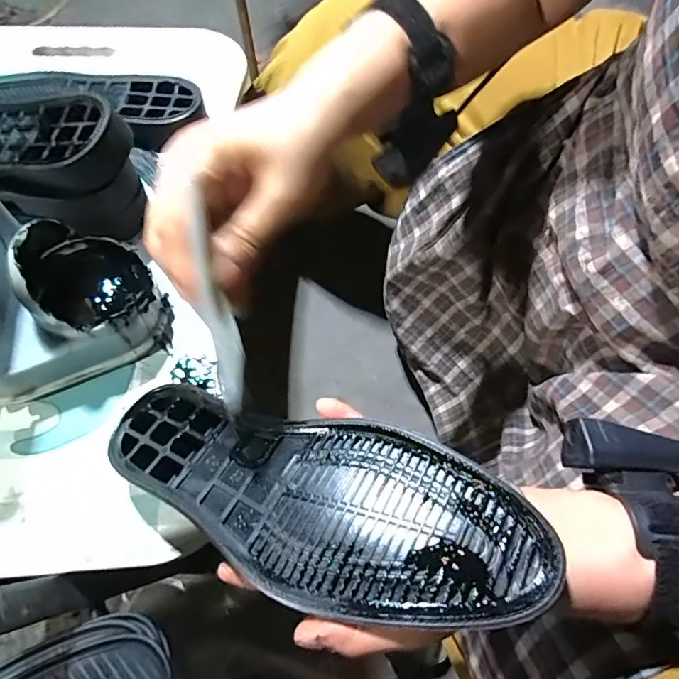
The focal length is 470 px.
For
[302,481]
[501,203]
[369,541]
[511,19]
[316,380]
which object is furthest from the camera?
[316,380]

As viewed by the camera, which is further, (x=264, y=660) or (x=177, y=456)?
(x=264, y=660)

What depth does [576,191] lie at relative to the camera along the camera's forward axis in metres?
0.385

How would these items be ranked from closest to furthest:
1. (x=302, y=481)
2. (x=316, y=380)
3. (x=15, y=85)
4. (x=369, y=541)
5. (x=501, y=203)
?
(x=369, y=541) < (x=302, y=481) < (x=501, y=203) < (x=15, y=85) < (x=316, y=380)

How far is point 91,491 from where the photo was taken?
1.155 ft

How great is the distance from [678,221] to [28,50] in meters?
0.657

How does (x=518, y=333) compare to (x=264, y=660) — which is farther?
(x=518, y=333)

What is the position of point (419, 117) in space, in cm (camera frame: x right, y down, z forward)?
(5.4, -15.0, 32.0)

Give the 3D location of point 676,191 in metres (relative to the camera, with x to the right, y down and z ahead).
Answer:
(0.187, -0.082, 0.262)

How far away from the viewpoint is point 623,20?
0.457 m

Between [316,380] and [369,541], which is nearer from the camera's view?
[369,541]

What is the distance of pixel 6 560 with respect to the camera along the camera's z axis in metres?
0.330

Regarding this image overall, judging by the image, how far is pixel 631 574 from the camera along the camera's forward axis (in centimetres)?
23.4

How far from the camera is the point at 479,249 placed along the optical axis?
49.4cm

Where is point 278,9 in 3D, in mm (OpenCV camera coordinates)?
(-173, -940, 1348)

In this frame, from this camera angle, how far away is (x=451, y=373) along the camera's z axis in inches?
25.71

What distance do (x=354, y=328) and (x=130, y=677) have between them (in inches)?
22.33

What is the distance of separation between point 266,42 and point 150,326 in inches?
38.69

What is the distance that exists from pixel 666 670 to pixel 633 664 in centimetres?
1.6

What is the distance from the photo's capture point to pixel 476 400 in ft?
2.047

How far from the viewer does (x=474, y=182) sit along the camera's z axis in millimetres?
469

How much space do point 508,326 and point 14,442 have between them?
20.19 inches

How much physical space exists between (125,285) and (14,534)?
195 millimetres
